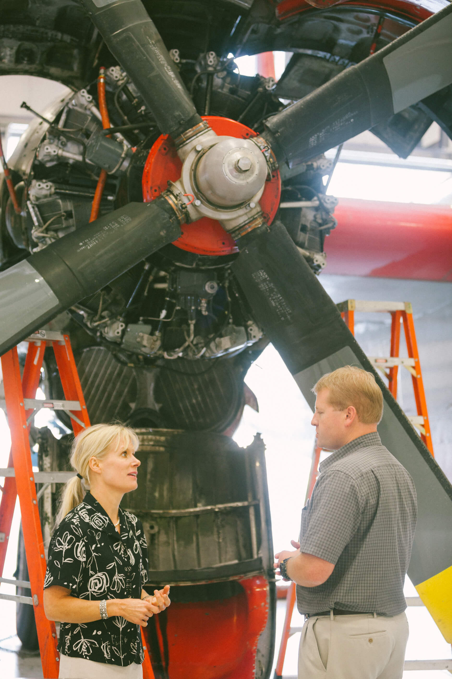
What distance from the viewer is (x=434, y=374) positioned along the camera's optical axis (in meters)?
10.4

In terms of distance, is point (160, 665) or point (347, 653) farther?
point (160, 665)

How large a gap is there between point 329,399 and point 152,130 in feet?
8.45

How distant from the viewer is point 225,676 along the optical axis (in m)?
4.23

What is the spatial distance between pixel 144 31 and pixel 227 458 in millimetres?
2819

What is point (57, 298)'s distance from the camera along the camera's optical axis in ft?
10.0

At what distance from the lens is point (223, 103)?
13.7ft

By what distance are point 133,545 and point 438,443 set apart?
9.11m

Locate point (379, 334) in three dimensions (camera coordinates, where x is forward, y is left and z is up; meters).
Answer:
(10.94, -2.81, 0.08)

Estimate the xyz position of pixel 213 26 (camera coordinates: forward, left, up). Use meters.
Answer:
(4.16, 0.09, 2.18)

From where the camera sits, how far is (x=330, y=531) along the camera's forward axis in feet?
6.75

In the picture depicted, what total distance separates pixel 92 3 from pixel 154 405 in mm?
2675

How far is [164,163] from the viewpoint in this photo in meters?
3.62

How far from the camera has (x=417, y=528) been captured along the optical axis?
10.3 ft

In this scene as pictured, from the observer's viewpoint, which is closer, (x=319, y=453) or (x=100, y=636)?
(x=100, y=636)

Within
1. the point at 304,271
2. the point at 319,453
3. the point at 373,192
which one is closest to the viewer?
the point at 304,271

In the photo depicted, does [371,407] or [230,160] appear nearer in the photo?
[371,407]

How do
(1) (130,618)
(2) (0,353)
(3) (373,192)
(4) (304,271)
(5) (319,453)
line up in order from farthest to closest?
(3) (373,192), (5) (319,453), (4) (304,271), (2) (0,353), (1) (130,618)

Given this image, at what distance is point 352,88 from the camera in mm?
3648

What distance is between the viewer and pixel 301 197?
14.7 feet

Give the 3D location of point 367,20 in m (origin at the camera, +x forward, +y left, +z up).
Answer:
(4.40, -1.04, 2.34)

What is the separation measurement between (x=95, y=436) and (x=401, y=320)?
5.42m

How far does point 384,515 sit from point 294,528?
8.12m
